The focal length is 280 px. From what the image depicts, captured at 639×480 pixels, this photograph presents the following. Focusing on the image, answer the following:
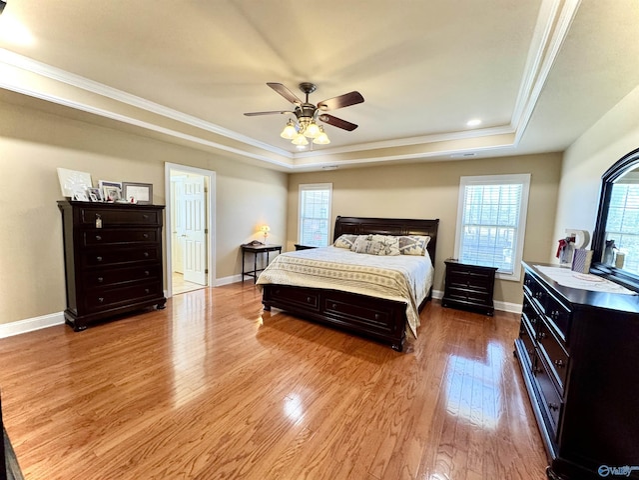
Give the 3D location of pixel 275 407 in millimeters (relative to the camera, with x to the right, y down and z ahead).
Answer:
(-333, 1253, 2076)

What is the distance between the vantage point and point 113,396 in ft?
6.98

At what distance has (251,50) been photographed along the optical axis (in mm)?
2326

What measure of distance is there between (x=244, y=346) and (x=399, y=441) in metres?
1.79

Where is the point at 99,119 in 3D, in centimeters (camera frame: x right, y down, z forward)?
(-262, -143, 329)

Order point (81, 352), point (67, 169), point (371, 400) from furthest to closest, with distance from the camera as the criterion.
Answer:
1. point (67, 169)
2. point (81, 352)
3. point (371, 400)

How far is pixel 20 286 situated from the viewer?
3.11 m

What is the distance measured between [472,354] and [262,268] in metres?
4.46

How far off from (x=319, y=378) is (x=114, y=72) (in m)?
3.55

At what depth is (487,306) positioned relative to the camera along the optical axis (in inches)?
164

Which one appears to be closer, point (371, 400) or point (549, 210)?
point (371, 400)

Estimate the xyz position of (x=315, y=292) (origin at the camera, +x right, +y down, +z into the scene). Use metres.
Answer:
(-0.06, 0.68, 3.59)

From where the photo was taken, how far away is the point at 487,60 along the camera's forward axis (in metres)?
2.34

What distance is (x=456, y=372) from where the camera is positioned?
2.62m

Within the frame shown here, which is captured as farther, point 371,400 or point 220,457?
point 371,400

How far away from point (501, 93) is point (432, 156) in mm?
1599

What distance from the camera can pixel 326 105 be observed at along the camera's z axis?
8.30ft

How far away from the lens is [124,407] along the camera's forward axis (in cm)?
202

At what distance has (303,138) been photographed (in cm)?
292

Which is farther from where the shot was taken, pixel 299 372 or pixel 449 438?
pixel 299 372

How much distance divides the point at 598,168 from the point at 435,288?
2.87 meters

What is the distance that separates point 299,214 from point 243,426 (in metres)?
5.12

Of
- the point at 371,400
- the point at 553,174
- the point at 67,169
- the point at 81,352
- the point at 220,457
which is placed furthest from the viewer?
the point at 553,174
